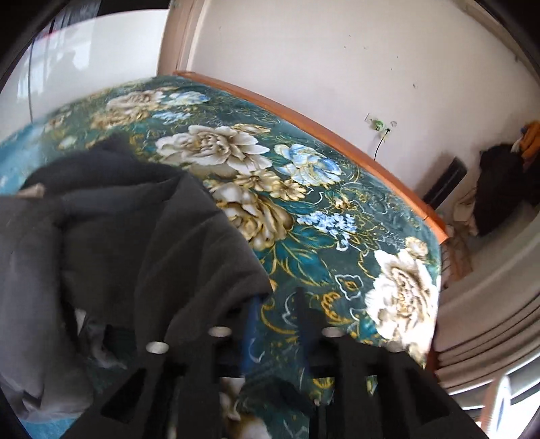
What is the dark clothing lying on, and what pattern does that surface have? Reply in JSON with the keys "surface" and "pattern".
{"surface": "bed cover", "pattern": "floral"}

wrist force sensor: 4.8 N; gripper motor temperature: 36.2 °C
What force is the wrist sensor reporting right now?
4.8 N

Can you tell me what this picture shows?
A dark grey garment lies on a teal bed cover printed with big cream flowers, beside a pale wall, with the black gripper in the foreground.

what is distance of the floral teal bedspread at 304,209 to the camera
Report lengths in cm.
41.4 centimetres

